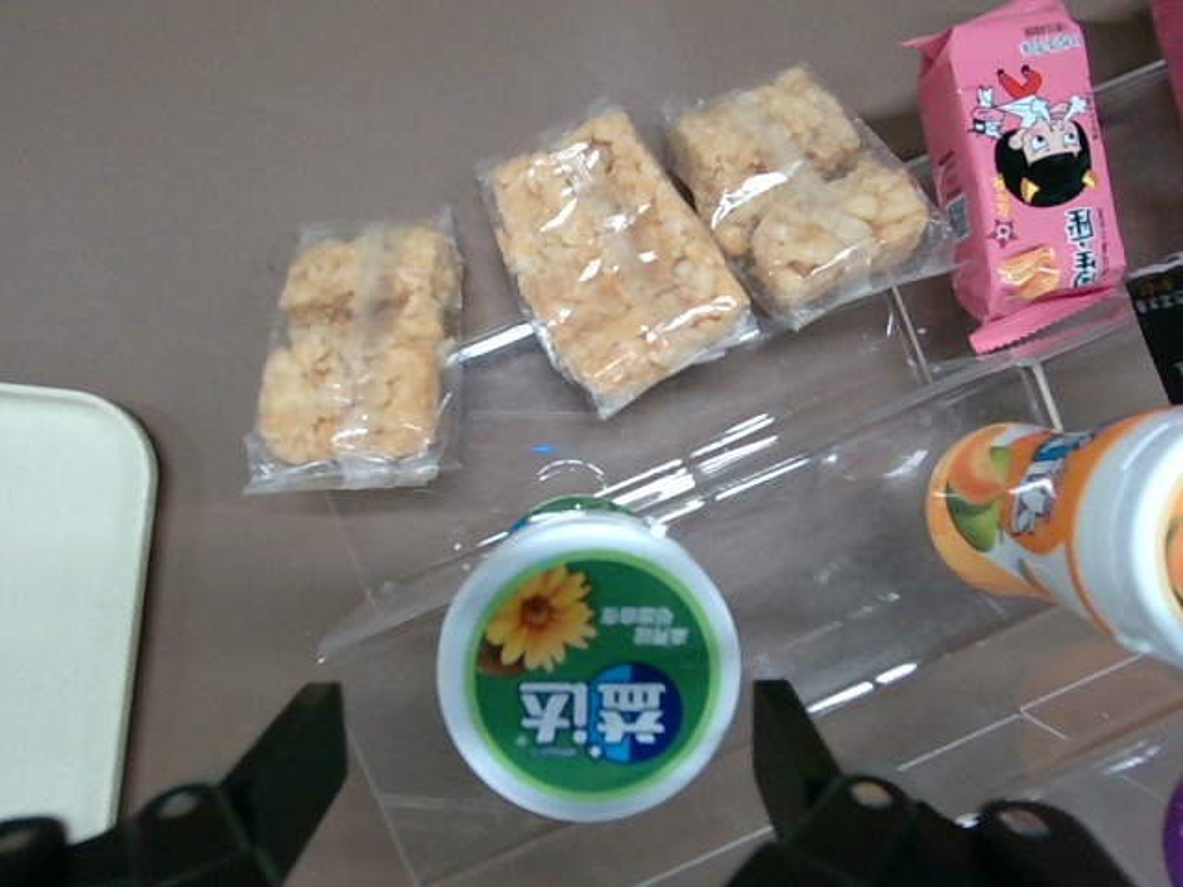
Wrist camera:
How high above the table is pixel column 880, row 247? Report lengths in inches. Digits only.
2.4
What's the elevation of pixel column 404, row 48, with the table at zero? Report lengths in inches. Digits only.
0.0
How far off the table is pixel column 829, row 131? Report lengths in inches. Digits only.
1.4
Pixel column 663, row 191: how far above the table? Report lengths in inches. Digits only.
1.6
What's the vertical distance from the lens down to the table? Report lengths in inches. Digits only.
11.7
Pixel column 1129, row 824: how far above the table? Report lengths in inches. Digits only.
5.3
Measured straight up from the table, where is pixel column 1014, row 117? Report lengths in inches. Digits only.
2.7
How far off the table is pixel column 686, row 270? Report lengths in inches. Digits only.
2.0
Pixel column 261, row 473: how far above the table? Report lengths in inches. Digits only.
2.0
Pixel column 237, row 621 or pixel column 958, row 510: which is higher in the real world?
pixel column 958, row 510
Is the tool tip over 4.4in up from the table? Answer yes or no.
Yes.
